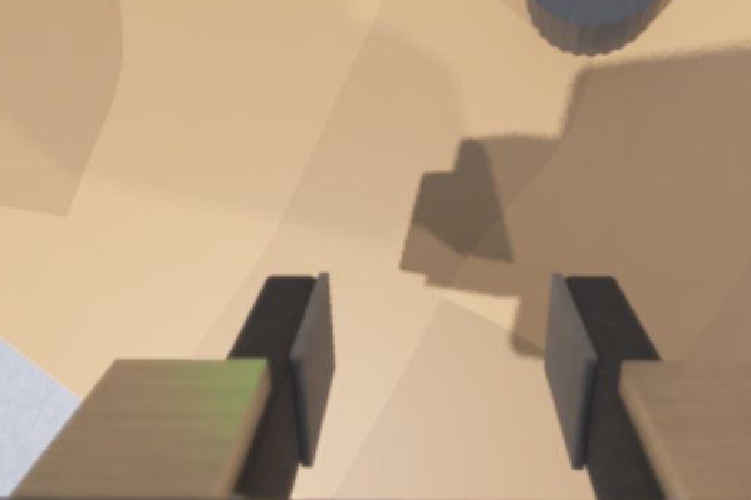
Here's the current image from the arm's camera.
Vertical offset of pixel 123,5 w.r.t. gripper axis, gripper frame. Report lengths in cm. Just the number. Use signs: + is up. 4.9
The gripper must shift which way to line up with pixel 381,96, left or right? left
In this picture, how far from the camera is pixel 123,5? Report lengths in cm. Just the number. 16.1
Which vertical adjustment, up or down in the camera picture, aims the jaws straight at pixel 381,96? up
